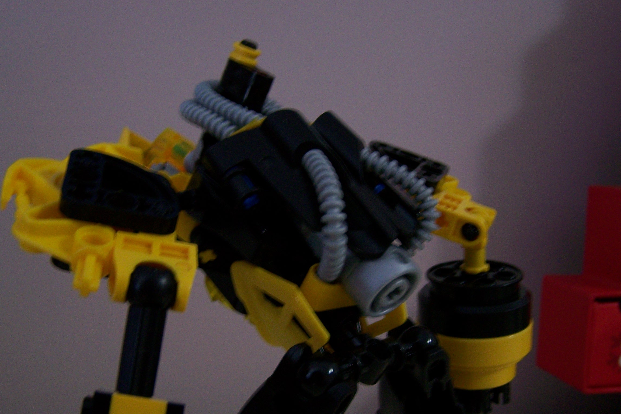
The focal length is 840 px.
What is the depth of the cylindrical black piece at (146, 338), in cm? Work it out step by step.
Edges: (158, 265), (129, 394)
Actual size ≈ 2.4 cm
Size in pixels = √((158 - 129)² + (394 - 265)²) = 132 px
Depth = focal length · actual size / size in pixels = 840 · 2.4 / 132 = 15.3 cm
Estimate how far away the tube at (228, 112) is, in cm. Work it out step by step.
Edges: (196, 85), (275, 111)
Actual size ≈ 2.2 cm
Size in pixels = √((275 - 196)² + (111 - 85)²) = 83 px
Depth = focal length · actual size / size in pixels = 840 · 2.2 / 83 = 22.3 cm
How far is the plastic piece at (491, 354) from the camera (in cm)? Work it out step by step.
Edges: (437, 340), (533, 324)
Actual size ≈ 2.6 cm
Size in pixels = √((533 - 437)² + (340 - 324)²) = 97 px
Depth = focal length · actual size / size in pixels = 840 · 2.6 / 97 = 22.5 cm
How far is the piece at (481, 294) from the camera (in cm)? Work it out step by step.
Edges: (418, 299), (531, 299)
Actual size ≈ 3.0 cm
Size in pixels = 531 - 418 = 113 px
Depth = focal length · actual size / size in pixels = 840 · 3.0 / 113 = 22.3 cm
